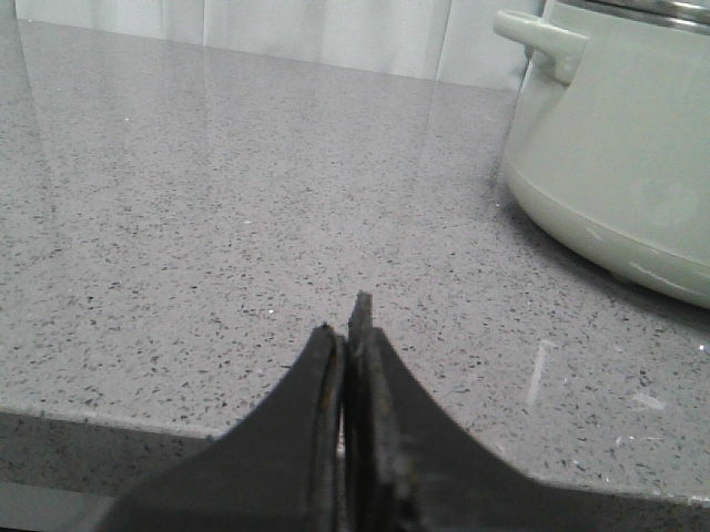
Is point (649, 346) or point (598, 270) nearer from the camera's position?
point (649, 346)

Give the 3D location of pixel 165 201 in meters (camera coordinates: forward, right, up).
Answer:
(0.326, -0.113, 0.024)

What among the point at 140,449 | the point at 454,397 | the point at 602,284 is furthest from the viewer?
the point at 602,284

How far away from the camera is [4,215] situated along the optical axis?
0.29m

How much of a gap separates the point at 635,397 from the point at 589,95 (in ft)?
0.49

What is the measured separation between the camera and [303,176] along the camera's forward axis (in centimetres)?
38.8

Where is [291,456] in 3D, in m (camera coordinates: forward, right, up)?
(0.068, -0.008, -0.027)

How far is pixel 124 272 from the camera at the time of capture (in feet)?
0.84

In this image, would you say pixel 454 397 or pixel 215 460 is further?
pixel 454 397

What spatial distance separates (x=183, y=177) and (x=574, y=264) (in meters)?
0.25

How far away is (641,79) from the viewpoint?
0.26 m

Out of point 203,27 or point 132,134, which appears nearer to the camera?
point 132,134

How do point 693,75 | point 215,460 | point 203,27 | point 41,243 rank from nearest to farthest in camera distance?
point 215,460 → point 693,75 → point 41,243 → point 203,27

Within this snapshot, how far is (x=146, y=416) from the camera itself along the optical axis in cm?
18.4

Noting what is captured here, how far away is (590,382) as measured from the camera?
0.23 m

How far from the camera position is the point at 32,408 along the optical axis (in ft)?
0.59

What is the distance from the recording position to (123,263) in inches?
10.32

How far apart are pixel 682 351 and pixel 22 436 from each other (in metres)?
0.27

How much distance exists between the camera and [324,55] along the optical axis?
753 mm

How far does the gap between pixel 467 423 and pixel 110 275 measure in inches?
6.73

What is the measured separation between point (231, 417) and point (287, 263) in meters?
0.11

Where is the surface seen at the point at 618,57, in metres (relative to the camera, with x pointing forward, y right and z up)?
(0.264, 0.126, 0.089)

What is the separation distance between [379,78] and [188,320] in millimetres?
563
